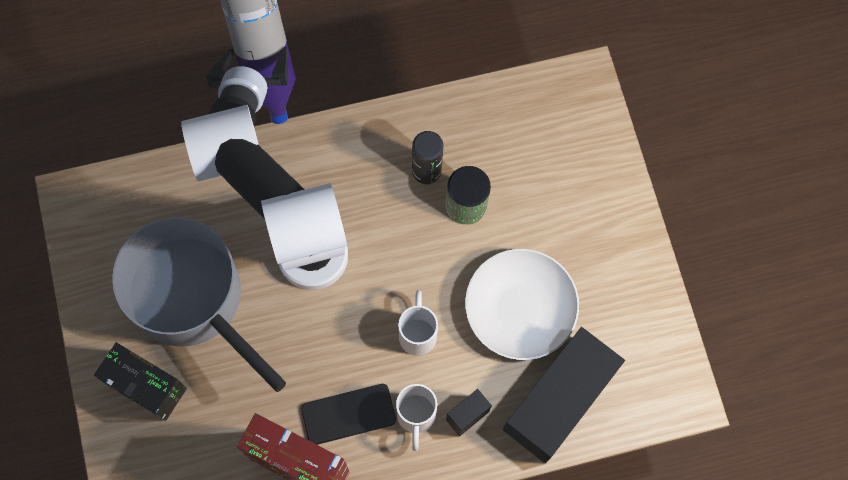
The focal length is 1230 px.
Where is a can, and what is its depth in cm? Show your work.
Pixel: (467, 195)
Opposite edges: (447, 191), (488, 199)
Size in the image = sqrt((488 - 447)^2 + (199 - 191)^2) = 42 px
Physical size ≈ 6.9 cm
Distance from the camera = focal length * physical size / size in the image = 1230 * 6.9 / 42 = 202.1 cm
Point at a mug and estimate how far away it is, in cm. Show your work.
Pixel: (418, 328)
Opposite edges: (418, 290), (418, 355)
Size in the image = 355 - 290 = 65 px
Physical size ≈ 11.1 cm
Distance from the camera = focal length * physical size / size in the image = 1230 * 11.1 / 65 = 210.0 cm
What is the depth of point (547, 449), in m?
1.987
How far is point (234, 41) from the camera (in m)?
2.014
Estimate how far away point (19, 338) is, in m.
2.738
